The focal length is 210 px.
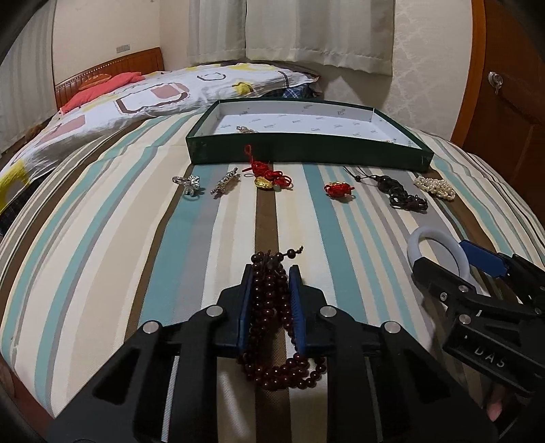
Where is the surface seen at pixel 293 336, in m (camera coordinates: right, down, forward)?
(0.011, 0.064, 0.103)

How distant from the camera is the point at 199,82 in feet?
2.145

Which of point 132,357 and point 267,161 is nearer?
point 132,357

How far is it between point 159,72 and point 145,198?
248.8cm

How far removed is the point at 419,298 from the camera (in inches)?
4.57

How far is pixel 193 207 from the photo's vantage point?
0.586ft

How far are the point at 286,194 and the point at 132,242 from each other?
0.473 ft

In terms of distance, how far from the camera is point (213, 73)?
29.32 inches

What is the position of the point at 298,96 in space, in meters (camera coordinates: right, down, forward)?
(0.113, -0.532, 0.791)

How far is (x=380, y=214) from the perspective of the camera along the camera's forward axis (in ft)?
0.589

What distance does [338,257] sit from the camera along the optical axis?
14.4 cm

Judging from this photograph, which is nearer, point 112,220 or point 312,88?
point 112,220

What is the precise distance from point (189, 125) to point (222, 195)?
238mm

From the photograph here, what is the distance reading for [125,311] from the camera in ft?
0.342

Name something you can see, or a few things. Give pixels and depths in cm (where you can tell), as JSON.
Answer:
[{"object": "red-cord gold charm", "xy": [269, 177]}, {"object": "silver ring", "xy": [189, 184]}, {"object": "dark green tray", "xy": [307, 153], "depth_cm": 23.0}, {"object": "small red charm", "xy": [339, 189], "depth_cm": 18.6}, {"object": "pearl strand", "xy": [436, 187]}, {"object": "dark cord necklace", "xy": [402, 194]}]

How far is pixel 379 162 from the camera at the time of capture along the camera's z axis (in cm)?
24.0

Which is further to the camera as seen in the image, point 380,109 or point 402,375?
point 380,109

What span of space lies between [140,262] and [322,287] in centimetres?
13.2
